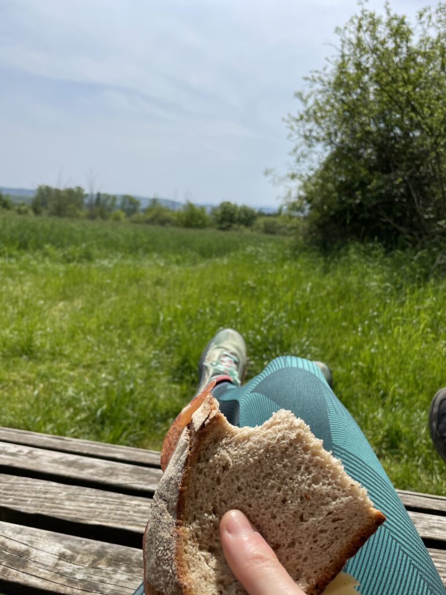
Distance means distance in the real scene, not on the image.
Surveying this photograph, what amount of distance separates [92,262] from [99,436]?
20.9 ft

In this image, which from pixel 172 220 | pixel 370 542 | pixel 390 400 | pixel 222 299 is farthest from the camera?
pixel 172 220

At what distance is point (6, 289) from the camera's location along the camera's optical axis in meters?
5.17

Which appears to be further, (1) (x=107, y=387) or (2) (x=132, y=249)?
(2) (x=132, y=249)

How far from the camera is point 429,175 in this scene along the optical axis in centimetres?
640

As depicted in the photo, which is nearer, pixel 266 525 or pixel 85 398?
pixel 266 525

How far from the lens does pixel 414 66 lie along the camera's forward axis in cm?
594

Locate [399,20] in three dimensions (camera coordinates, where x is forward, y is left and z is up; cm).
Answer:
(597, -246, 386)

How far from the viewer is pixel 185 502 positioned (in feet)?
2.81

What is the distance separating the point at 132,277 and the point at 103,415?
365 cm

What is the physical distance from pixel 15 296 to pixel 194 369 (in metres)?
2.70

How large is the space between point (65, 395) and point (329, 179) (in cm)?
687

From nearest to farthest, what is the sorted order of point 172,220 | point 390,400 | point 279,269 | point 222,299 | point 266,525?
point 266,525 → point 390,400 → point 222,299 → point 279,269 → point 172,220

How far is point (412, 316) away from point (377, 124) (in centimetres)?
439

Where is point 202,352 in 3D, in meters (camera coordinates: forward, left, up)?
(3.18, 0.15, -0.41)

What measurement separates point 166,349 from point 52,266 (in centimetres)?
419

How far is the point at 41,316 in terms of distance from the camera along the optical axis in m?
4.22

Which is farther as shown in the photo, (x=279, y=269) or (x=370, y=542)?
(x=279, y=269)

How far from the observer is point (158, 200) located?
64.9m

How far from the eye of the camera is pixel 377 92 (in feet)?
21.1

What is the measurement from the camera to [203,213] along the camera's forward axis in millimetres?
64140

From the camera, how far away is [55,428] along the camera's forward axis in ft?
8.50

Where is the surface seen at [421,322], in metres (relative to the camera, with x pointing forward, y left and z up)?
(3.78, -1.75, -0.22)
